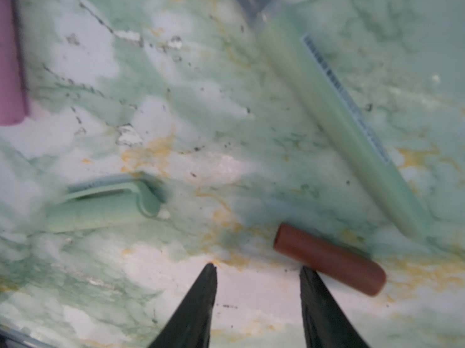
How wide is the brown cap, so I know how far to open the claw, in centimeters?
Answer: ~1.2 centimetres.
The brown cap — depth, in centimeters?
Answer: ~8.3 centimetres.
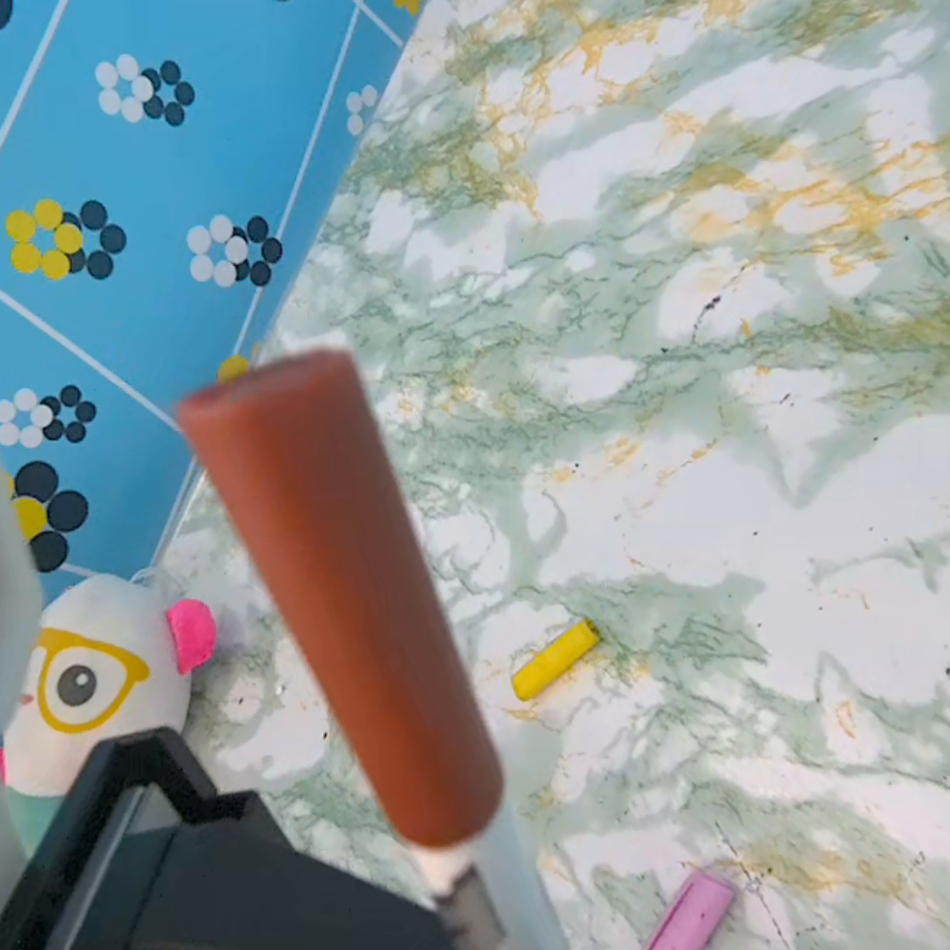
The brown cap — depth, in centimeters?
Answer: ~6.3 centimetres.
